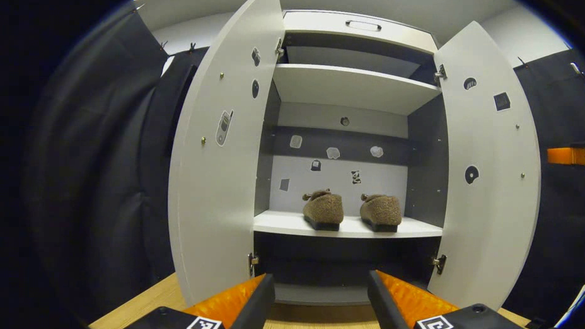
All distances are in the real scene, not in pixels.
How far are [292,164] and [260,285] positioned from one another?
0.527m

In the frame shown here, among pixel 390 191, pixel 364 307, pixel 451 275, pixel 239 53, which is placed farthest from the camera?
pixel 390 191

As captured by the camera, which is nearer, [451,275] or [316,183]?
[451,275]

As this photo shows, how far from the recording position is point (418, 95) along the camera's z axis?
0.459 meters

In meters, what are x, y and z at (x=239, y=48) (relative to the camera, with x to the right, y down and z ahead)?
(-0.075, -0.173, 0.217)

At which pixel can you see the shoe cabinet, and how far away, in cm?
[352, 90], 50.9 cm

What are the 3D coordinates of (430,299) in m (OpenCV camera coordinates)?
(0.079, 0.089, 0.071)

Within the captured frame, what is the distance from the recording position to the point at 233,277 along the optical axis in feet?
0.866

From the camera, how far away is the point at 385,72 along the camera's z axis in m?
0.607

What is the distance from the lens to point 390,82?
0.439 meters

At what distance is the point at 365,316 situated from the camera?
1.242 feet

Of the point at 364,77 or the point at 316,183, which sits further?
the point at 316,183

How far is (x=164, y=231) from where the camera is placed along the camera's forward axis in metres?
0.861

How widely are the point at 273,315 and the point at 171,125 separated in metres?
1.065

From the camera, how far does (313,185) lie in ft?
2.060

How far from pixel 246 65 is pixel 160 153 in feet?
2.919

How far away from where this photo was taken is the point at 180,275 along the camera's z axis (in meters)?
0.142

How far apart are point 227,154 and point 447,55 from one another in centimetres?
63.5
